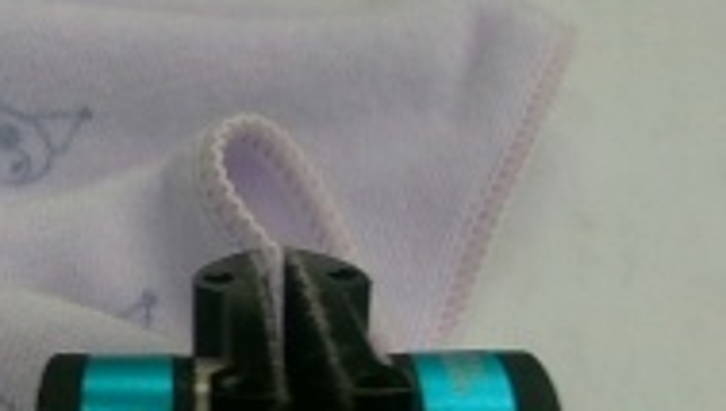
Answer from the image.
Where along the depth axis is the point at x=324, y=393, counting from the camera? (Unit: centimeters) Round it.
8 cm
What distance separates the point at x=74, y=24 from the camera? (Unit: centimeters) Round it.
16 cm
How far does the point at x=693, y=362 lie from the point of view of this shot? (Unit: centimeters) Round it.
16 cm
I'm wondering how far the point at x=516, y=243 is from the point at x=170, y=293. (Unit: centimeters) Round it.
7 cm
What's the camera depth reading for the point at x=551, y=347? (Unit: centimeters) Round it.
16 cm
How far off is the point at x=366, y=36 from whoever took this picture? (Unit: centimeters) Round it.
18 cm
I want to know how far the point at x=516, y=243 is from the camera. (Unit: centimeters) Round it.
17 cm
